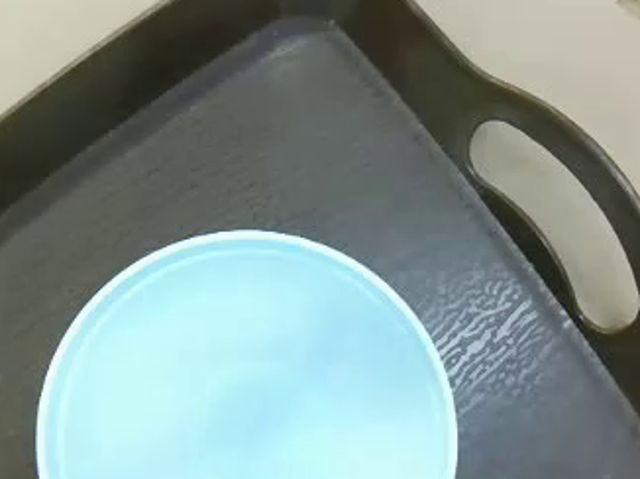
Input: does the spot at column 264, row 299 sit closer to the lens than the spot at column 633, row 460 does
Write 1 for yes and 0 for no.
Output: 1
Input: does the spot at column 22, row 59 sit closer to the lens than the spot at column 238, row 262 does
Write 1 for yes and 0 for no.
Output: 0
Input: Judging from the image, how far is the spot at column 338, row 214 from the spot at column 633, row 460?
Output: About 13.7 cm
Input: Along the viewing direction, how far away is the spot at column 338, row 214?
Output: About 24.9 cm
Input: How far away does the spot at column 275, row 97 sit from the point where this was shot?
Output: About 26.1 cm
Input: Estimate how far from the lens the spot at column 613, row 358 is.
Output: About 23.3 cm
